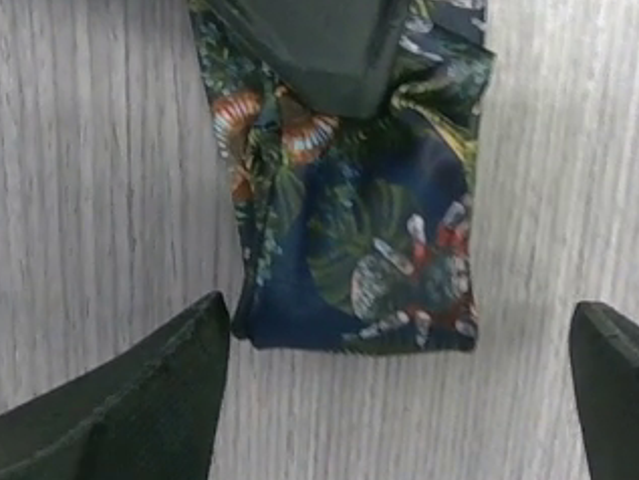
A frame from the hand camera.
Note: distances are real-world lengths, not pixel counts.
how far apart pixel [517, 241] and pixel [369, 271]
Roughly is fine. 46 mm.
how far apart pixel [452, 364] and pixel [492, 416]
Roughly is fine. 16 mm.
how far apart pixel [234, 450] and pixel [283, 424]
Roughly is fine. 13 mm.
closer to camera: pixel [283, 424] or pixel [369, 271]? Pixel [369, 271].
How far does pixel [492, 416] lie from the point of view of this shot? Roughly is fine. 174 mm.
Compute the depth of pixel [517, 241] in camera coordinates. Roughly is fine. 162 mm.
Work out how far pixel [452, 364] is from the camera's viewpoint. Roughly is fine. 171 mm.
